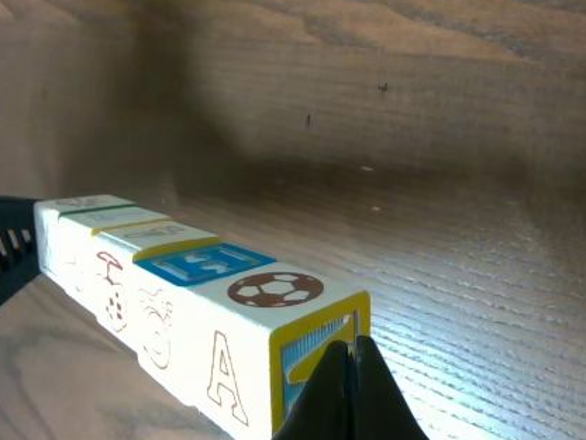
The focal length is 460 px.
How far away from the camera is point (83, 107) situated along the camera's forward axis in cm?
29.2

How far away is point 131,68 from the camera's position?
0.894 feet

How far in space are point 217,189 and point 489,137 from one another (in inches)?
5.21

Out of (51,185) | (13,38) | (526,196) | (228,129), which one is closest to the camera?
(526,196)

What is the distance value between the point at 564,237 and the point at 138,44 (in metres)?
0.244

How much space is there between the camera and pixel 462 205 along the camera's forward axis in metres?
0.174

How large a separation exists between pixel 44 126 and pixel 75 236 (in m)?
0.186

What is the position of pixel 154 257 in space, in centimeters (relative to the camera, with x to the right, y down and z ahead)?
(-3.9, 1.1, 13.4)

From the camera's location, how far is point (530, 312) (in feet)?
0.525

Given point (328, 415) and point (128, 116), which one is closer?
point (328, 415)

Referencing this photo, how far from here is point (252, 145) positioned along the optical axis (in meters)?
0.227

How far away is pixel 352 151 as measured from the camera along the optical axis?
7.84 inches

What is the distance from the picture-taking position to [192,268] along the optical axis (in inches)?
4.93

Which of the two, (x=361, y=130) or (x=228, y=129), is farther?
(x=228, y=129)

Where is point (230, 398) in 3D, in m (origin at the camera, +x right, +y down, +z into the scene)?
(-0.013, 0.039, 0.101)

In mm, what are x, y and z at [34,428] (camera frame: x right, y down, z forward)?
(-158, 128, 300)

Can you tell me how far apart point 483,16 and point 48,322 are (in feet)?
0.969

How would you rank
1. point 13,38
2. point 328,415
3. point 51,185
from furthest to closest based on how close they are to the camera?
point 13,38 > point 51,185 > point 328,415

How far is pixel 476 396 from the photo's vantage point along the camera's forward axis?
16.9cm

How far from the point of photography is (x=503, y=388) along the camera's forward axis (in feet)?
0.538

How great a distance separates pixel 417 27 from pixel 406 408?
16.8 cm

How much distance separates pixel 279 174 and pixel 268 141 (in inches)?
0.69

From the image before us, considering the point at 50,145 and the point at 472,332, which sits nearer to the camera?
the point at 472,332
